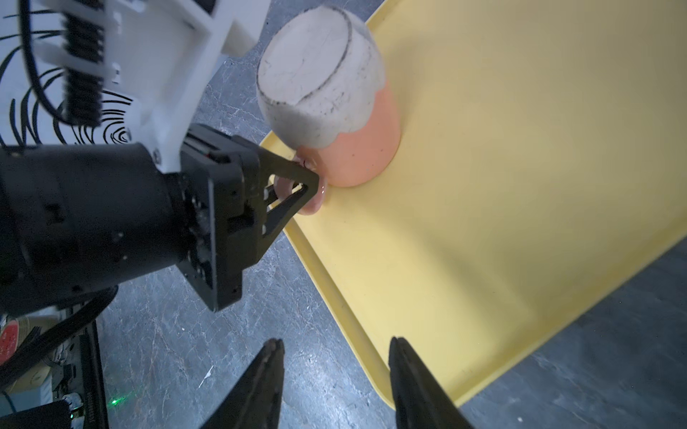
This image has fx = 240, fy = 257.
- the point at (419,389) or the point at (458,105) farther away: The point at (458,105)
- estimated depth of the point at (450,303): 6.5 inches
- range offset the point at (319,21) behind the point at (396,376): 2.5 inches
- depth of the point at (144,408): 10.5 inches
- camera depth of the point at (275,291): 9.1 inches
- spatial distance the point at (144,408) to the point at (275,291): 8.1 inches
